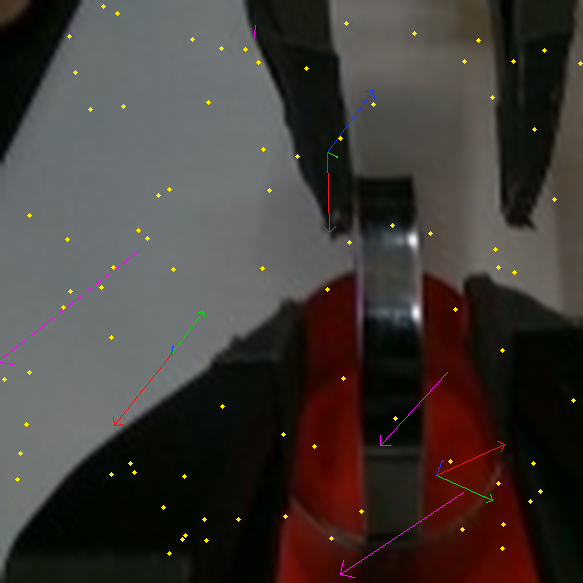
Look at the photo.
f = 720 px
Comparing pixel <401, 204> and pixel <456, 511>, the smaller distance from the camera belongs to pixel <401, 204>.
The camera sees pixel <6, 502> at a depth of 0.202 metres.
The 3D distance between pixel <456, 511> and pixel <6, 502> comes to 0.119 metres.
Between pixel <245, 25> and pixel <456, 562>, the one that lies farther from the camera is pixel <245, 25>.
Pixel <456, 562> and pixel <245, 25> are 0.198 metres apart.
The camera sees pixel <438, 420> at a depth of 0.172 metres.
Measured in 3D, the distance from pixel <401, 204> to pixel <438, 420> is 0.055 metres.
